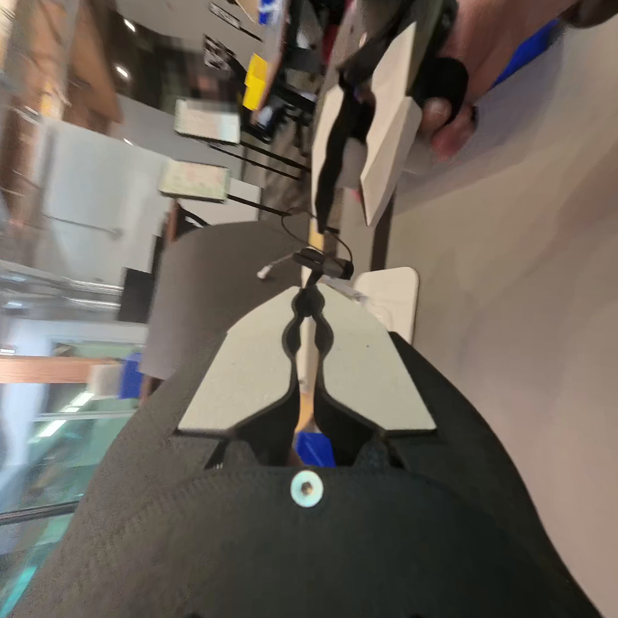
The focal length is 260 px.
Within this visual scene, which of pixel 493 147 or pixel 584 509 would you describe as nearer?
pixel 584 509

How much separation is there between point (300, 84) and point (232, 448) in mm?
4660

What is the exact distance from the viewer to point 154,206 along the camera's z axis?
157.86 inches

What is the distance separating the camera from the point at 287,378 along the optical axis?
76 mm

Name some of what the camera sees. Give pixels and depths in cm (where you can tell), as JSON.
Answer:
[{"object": "black cord", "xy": [322, 264]}, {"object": "white plate", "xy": [397, 301], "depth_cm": 44.9}]

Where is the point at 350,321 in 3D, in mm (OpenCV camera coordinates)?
(16, 5, 99)

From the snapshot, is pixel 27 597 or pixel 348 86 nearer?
pixel 27 597

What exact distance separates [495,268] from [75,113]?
7.242 metres

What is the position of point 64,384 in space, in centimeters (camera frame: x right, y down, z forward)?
(-310.5, 96.2, 328.9)

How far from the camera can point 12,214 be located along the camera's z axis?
2.836m

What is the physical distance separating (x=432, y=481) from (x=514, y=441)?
31.6cm

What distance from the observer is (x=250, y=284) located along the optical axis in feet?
1.409

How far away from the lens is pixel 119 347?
3502 millimetres

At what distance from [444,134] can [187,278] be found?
0.463 m

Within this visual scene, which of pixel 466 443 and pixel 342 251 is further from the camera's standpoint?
pixel 342 251

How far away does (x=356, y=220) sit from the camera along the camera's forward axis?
60.2 cm

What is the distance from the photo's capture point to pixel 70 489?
425.7 cm

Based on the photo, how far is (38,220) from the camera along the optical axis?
333.9 centimetres
